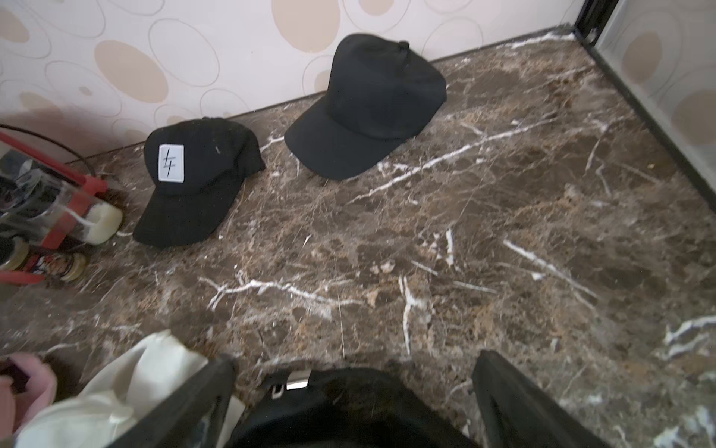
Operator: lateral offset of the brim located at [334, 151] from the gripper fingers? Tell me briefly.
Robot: Just about 3.5 cm to the left.
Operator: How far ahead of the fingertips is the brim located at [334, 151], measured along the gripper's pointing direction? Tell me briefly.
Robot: Around 29.3 cm forward.
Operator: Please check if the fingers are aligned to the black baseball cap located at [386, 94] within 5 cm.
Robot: no
